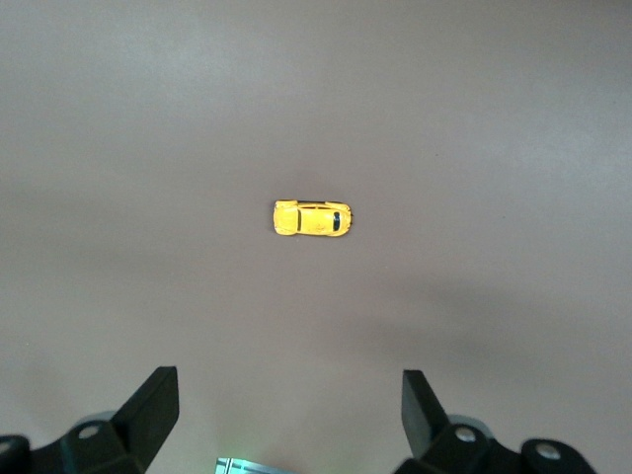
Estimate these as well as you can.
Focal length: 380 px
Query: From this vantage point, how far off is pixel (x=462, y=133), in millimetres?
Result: 514 mm
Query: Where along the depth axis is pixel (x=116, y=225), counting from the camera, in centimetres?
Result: 56.1 cm
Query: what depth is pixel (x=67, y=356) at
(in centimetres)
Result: 60.9 cm
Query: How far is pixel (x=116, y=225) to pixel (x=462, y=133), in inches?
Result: 20.1 in
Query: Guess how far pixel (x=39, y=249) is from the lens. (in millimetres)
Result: 574 mm
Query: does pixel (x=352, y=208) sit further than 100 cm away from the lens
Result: no
